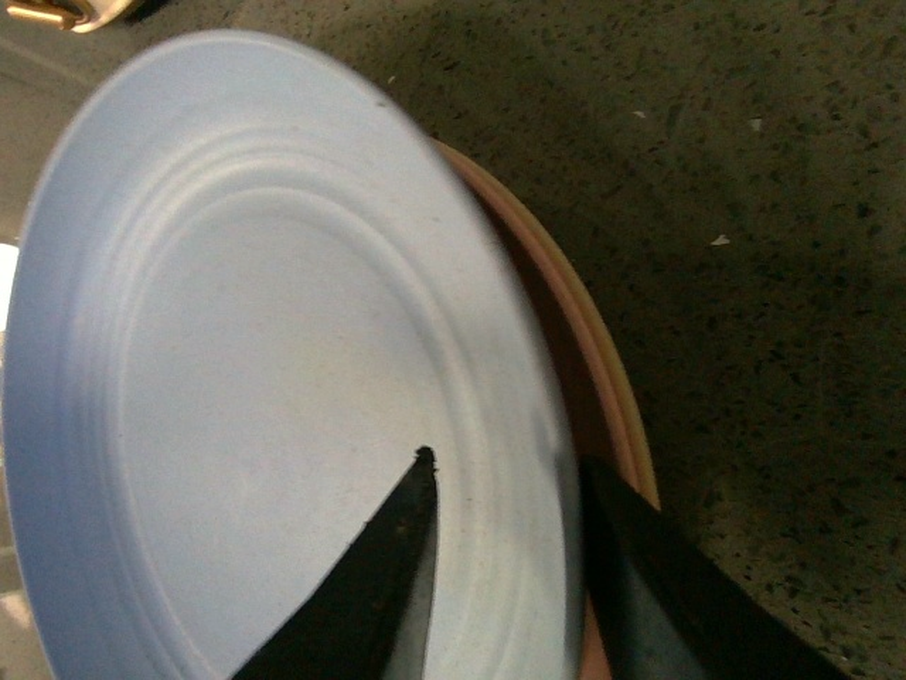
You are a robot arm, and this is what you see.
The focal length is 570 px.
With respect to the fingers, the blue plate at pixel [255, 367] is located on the left.
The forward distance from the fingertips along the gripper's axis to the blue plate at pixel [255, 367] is 6.8 centimeters.
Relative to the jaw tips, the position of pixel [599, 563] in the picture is lower.
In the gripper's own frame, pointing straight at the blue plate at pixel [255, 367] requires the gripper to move down.
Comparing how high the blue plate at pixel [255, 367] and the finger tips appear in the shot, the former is higher.
